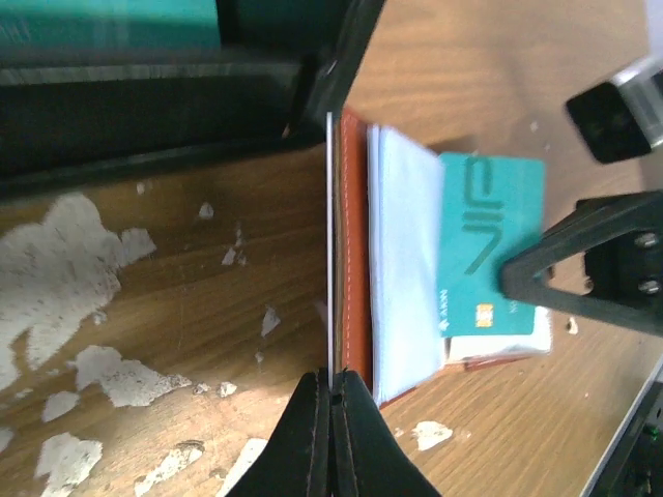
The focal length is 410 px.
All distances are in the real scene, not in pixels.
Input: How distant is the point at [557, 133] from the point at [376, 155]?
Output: 21.1 centimetres
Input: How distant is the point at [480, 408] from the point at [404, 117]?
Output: 15.7 centimetres
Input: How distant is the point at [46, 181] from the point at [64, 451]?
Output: 6.9 centimetres
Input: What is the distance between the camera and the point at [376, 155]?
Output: 15.9 centimetres
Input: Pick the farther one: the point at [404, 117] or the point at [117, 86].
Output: the point at [404, 117]
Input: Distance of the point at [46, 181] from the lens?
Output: 7.2 centimetres
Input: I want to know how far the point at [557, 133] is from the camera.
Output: 29.8 centimetres
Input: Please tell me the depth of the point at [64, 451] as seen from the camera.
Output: 10.0 centimetres
